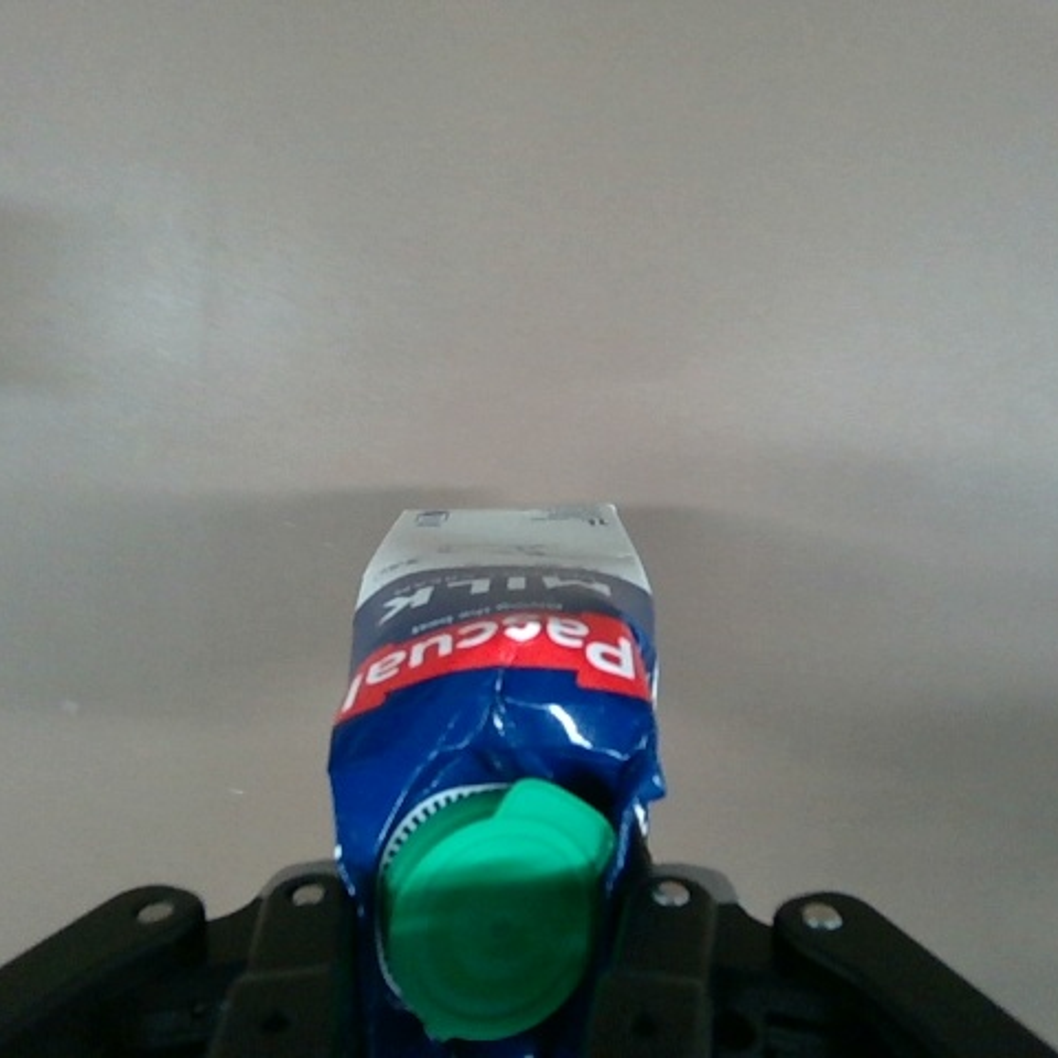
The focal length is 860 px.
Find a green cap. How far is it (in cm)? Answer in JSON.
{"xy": [494, 898], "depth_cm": 11.4}
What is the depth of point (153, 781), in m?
0.40
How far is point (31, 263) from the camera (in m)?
0.36
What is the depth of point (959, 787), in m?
0.42
